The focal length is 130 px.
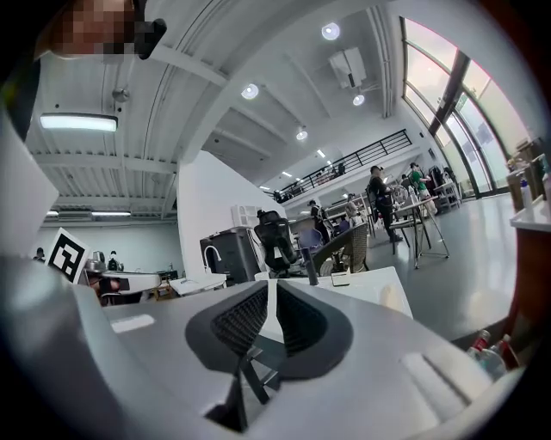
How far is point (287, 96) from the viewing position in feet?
13.481

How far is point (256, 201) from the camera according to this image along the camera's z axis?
4.290m

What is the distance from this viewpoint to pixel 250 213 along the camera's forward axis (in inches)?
141.16

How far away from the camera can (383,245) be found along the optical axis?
2150mm

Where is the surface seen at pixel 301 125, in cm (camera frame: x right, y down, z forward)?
(148.5, -468.3, 571.2)

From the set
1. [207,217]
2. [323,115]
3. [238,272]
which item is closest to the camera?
[238,272]

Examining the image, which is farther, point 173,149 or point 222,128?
point 222,128

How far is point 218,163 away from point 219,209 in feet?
4.813

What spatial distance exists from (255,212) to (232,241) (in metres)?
2.074

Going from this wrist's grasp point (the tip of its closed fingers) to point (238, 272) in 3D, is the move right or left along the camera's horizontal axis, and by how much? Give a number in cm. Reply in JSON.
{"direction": "left", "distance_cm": 45.1}

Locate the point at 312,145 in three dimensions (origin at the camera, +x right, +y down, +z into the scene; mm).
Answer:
(2056, -3727, 6112)

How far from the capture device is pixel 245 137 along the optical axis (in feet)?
19.400

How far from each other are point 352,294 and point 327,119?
754.0 centimetres

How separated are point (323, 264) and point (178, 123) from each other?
2.455 meters

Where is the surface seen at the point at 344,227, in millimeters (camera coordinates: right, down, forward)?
(2842, 390, 4731)

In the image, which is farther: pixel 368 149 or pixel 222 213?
pixel 368 149

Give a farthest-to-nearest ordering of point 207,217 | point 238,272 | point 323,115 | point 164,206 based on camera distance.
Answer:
point 323,115 > point 164,206 > point 207,217 > point 238,272

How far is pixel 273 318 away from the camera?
347 millimetres

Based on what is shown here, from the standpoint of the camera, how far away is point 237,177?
395.0 centimetres

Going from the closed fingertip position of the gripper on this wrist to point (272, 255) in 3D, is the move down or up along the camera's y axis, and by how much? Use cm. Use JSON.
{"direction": "down", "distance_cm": 48.2}

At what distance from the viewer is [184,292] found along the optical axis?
0.864 meters

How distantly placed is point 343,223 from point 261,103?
5.943 m

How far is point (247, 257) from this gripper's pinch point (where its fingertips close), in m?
1.767

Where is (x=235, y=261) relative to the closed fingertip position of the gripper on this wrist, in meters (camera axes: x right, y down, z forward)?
(-0.489, 0.544, 1.562)

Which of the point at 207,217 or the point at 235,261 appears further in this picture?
the point at 207,217

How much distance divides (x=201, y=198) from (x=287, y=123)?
565.4 centimetres

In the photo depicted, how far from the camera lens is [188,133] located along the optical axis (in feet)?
5.029
